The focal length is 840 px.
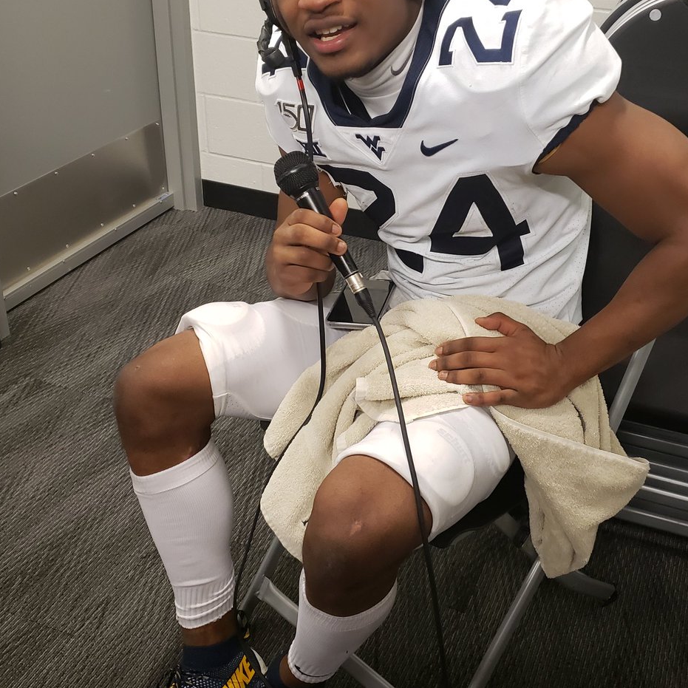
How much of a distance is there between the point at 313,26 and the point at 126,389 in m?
0.53

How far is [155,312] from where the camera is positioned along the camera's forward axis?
231cm

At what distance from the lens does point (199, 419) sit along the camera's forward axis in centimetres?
114

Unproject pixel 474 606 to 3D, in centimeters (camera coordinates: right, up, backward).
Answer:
(23, -46, -149)

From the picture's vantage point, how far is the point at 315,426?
1.09 meters

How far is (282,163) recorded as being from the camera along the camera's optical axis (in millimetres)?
1012

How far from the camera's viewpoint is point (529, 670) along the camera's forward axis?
139cm

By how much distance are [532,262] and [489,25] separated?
1.05 ft

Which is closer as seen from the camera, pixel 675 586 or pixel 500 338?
pixel 500 338

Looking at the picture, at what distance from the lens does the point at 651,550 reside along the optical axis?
1.60 m

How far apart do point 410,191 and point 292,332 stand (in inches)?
10.2

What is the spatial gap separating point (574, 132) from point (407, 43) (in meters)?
0.24

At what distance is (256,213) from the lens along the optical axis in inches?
111

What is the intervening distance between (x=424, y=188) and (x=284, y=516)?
46 cm

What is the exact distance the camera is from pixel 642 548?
1603 mm

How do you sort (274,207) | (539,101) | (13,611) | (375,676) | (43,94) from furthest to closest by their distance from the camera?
(274,207) > (43,94) > (13,611) > (375,676) > (539,101)

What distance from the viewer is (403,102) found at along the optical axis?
1041mm

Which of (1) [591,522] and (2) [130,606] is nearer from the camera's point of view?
(1) [591,522]

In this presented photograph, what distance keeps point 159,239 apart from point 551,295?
180 cm

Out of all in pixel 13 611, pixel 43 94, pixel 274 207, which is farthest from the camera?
pixel 274 207

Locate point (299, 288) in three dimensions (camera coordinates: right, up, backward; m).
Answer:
(-0.06, 0.08, -1.16)

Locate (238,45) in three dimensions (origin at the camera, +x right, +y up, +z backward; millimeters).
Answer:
(-320, 905, -2509)

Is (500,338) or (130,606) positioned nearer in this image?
(500,338)
